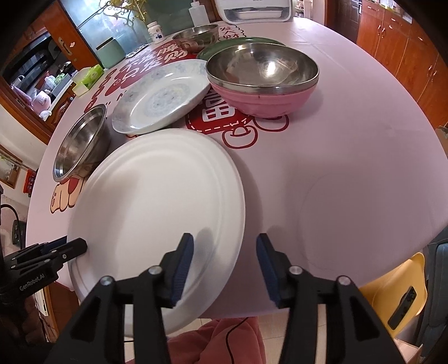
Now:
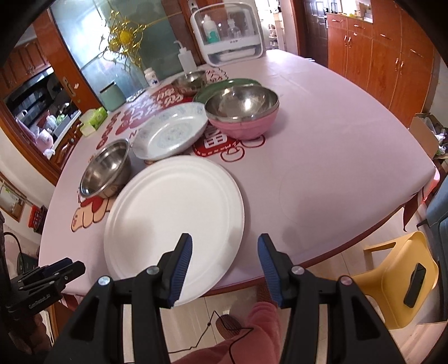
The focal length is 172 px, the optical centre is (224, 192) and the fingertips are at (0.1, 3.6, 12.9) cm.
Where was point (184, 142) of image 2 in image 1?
[176, 110]
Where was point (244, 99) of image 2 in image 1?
[267, 61]
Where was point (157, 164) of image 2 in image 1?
[136, 141]
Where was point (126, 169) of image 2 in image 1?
[102, 144]
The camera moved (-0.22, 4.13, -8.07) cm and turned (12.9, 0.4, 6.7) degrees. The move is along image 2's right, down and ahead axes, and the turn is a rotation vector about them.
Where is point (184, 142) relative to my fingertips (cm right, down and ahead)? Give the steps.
Match in image 1: (176, 110)
Lens distortion: too large to triangulate
Depth by eye: about 27.9 cm
Right of the camera: about -6.8 cm
Down from the camera: about -8.6 cm
Offset = (right, down, depth) - fingertips = (-6.8, -8.6, 27.9) - (0.1, 3.6, 12.9) = (-6.9, -12.2, 15.0) cm
Between the fingers? no
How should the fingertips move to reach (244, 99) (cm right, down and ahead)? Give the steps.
Match in image 1: (267, 61)
Lens distortion: too large to triangulate
Depth by eye: about 27.2 cm
Right of the camera: about 3.6 cm
Down from the camera: about -16.7 cm
Offset = (right, down, depth) - fingertips = (3.6, -16.7, 27.2) - (0.1, 3.6, 12.9) = (3.5, -20.3, 14.3) cm
Between the fingers? no
